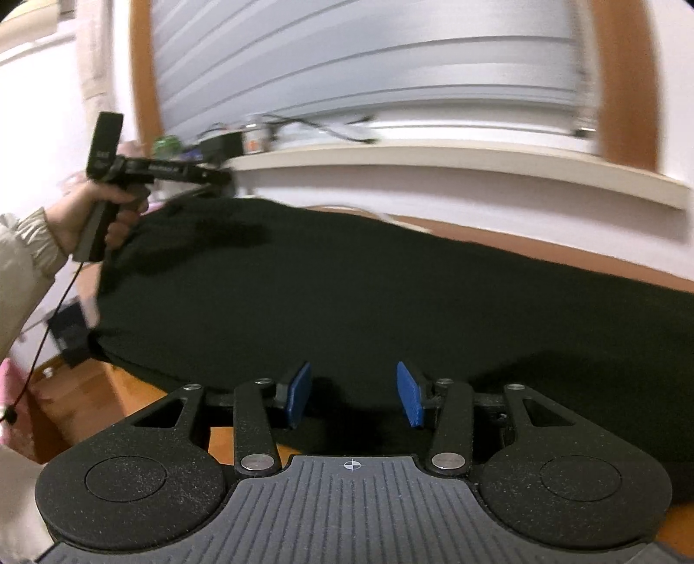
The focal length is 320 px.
What's the z-distance of the point at (x=219, y=34) from the camera?
~24.2 in
how far apart the point at (x=528, y=104) and the point at (x=188, y=40)
~38.9 in
i need the depth for the point at (x=188, y=40)
~27.4 in
How far does the camera sit from the point at (x=528, y=104)?
~13.6 in
Give me the direct distance from the point at (x=116, y=368) to the point at (x=201, y=91).
~34.6 in
Find the depth of the point at (x=201, y=91).
~30.0 in
